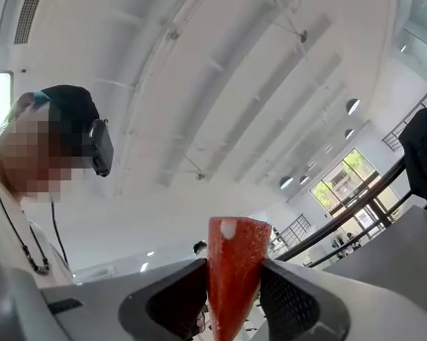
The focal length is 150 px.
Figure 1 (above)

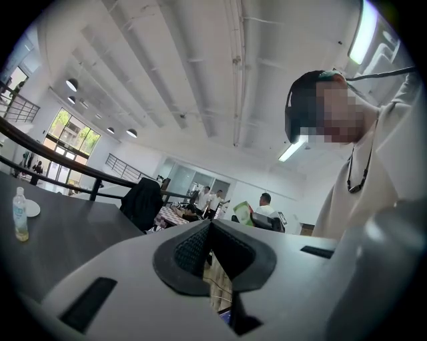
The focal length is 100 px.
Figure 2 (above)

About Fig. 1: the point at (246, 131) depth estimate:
2.8 m
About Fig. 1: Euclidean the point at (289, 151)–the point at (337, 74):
2.3 m
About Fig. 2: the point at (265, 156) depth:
2.5 m
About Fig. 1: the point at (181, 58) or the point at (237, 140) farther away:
the point at (237, 140)
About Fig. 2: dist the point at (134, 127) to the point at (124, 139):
0.9 m
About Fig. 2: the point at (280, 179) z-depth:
2.2 m
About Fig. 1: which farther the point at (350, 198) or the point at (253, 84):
the point at (350, 198)
